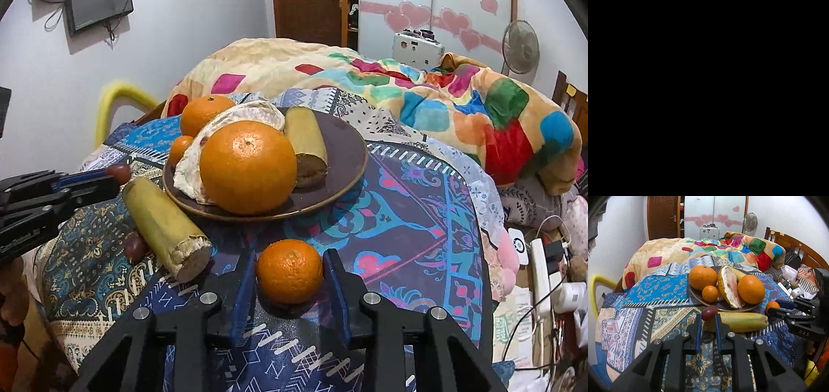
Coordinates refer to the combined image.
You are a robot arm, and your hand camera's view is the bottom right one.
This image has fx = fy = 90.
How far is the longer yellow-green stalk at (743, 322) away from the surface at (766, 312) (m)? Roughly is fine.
Around 0.09 meters.
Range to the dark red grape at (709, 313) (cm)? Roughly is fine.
Around 12 centimeters.
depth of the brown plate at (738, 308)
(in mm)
Around 174 millimeters.
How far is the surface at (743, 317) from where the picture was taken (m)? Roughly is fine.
Around 0.14 meters.
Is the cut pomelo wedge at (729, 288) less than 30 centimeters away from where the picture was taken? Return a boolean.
True
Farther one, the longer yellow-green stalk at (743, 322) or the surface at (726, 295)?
The surface at (726, 295).
